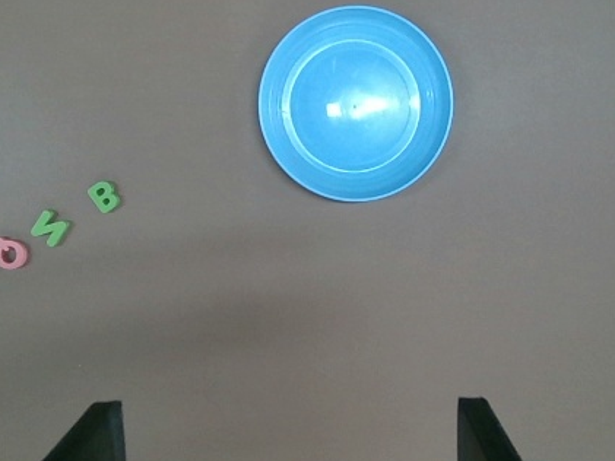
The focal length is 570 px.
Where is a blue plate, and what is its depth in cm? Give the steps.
Location: (355, 88)
Endpoints: (355, 6), (355, 200)
Apparent size = 200 - 6 = 194 px
Actual size ~ 19.6 cm
Distance from the camera = focal length * actual size / apparent size = 570 * 19.6 / 194 = 57.6 cm
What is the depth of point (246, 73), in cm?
59.4
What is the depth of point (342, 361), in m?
0.618
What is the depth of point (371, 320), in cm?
61.4
